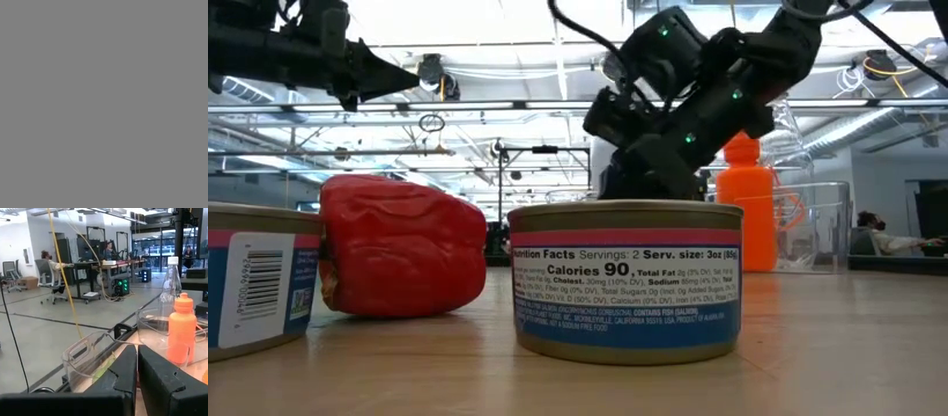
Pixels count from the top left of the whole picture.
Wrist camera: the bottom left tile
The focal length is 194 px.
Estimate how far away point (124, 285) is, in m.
4.983
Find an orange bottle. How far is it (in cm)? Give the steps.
Position in the image: (182, 328)
Opposite edges: (180, 364), (184, 293)
Size in pixels = √((184 - 180)² + (364 - 293)²) = 71 px
Actual size ≈ 19.3 cm
Depth = focal length × actual size / size in pixels = 194 × 19.3 / 71 = 52.7 cm
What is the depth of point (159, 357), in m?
0.087
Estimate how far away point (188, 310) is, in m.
0.498
